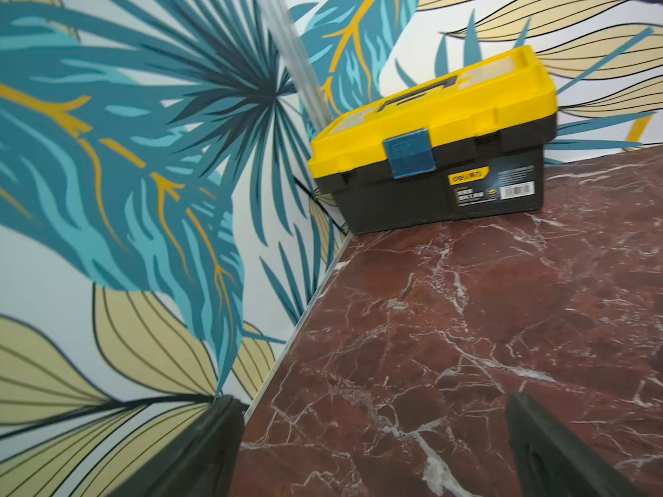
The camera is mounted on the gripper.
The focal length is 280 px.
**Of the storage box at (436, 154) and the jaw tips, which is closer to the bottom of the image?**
the jaw tips

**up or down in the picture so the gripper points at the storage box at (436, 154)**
up

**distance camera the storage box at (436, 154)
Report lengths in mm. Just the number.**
381

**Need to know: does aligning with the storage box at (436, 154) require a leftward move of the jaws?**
no

